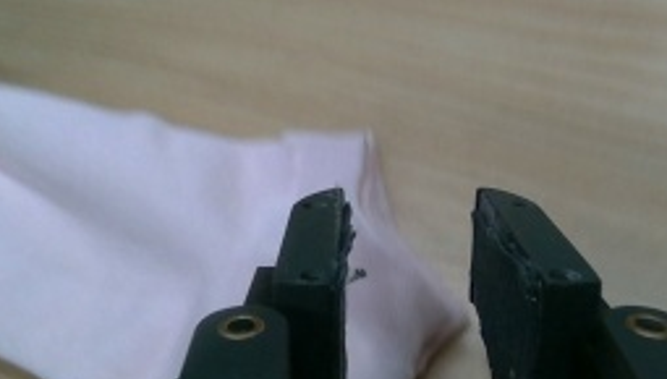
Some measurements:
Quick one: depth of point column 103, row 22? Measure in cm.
Point column 103, row 22 sits about 24.3 cm away.

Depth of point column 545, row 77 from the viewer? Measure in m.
About 0.158 m.

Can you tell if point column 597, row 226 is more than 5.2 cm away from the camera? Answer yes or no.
yes

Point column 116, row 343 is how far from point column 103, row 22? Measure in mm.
Roughly 148 mm in a straight line.

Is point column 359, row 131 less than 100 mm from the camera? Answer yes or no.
no

